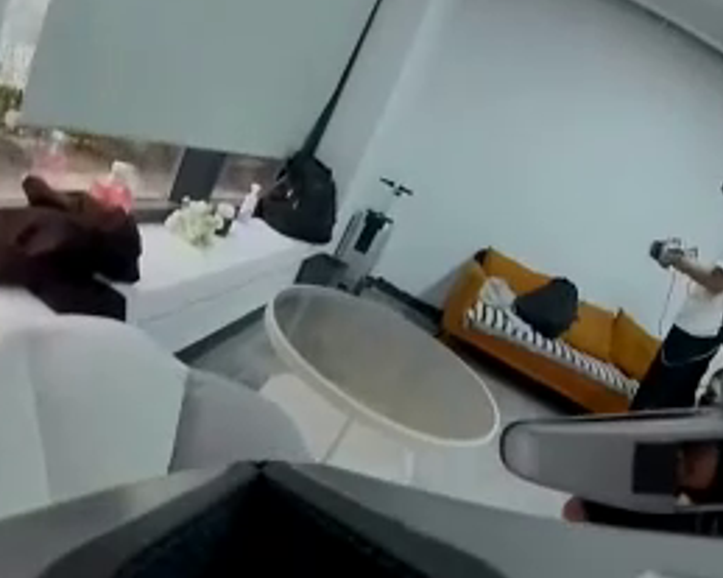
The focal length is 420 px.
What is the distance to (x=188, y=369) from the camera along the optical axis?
633mm

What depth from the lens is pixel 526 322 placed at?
8.499 feet

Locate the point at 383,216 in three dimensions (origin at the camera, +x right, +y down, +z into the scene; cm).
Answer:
(14.9, -45.9, 267.7)

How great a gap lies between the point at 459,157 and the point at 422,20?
3.891ft

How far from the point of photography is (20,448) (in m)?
0.387

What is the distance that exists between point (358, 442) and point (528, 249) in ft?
7.885

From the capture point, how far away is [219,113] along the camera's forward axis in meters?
1.106

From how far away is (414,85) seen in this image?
2.397 metres

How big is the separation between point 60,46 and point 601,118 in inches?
127.74

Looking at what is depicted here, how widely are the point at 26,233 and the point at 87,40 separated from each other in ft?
1.205

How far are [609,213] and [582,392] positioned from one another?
1265mm

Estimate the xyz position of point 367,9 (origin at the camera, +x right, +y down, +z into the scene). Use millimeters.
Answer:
(83, -1319, 1784)

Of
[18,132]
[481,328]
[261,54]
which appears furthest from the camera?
[481,328]

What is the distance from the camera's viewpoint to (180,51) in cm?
80.0

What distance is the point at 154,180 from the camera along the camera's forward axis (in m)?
1.203

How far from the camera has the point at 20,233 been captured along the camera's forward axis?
0.570 meters

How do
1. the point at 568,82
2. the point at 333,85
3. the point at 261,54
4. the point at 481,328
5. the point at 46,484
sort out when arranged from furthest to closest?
the point at 568,82 → the point at 481,328 → the point at 333,85 → the point at 261,54 → the point at 46,484

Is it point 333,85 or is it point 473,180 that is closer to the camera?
point 333,85

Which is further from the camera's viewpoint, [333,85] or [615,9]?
[615,9]

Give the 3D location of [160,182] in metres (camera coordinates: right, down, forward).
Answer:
(-0.653, -0.352, 1.244)

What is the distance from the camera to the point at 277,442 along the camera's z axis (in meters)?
0.644

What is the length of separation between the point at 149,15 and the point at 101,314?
0.606m

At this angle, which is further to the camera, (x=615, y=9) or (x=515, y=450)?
(x=615, y=9)
